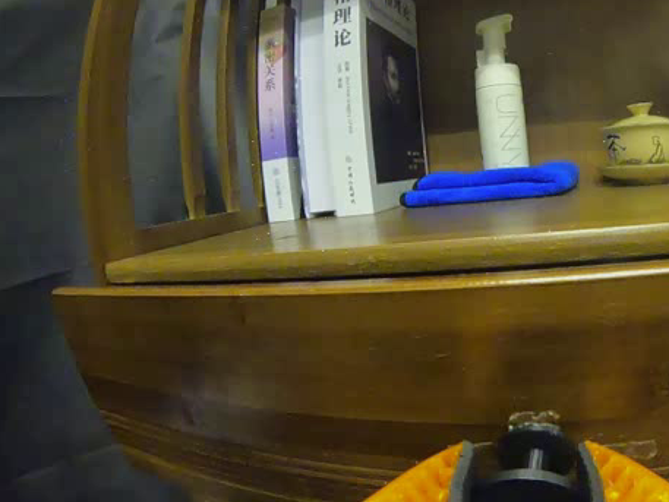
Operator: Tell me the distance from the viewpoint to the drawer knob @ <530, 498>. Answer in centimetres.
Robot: ~10.5 centimetres
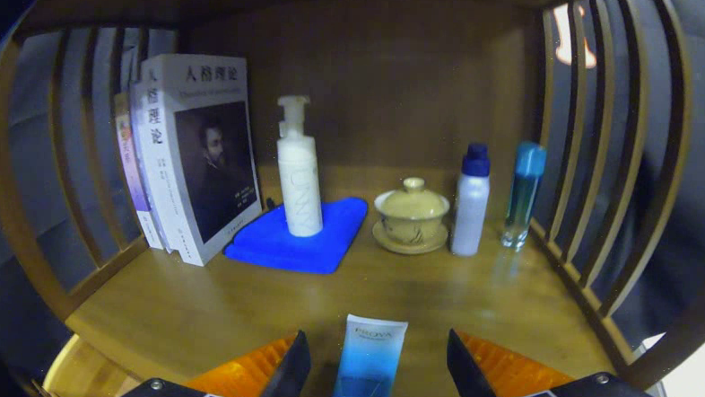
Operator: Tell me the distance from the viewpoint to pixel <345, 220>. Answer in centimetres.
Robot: ~35.3 centimetres
